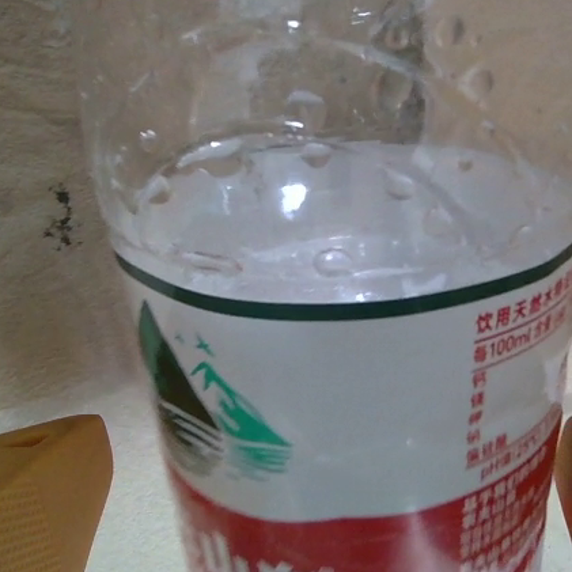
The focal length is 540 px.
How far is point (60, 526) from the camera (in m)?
0.08
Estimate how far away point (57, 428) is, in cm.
8.4
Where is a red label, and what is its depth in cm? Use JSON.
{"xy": [485, 533], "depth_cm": 6.3}
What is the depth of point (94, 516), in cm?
9.0
